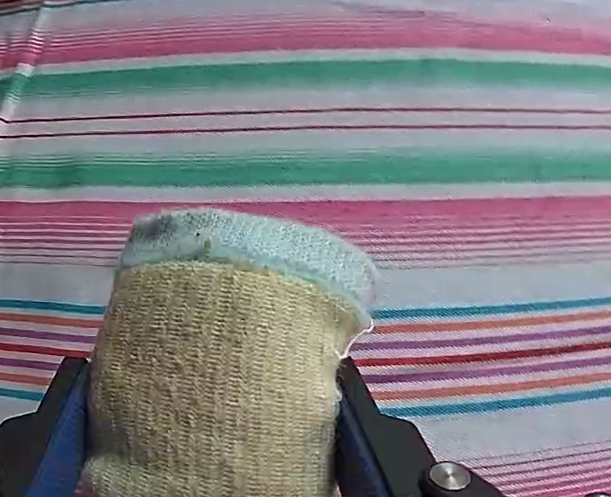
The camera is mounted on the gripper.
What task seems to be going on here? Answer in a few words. Gripping a knitted item
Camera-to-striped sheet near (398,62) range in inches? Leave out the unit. 8.3
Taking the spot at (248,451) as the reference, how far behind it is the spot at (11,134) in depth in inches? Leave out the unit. 4.2
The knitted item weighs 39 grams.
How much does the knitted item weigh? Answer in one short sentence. The knitted item weighs 39 grams.
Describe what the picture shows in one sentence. A beige knitted item with a pale blue edge sits between the dark fingers of a gripper, above a cloth with colorful stripes.
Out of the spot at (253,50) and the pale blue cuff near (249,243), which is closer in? pale blue cuff near (249,243)
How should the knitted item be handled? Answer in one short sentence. Hold it gently and avoid snagging the loose thread at its edge.
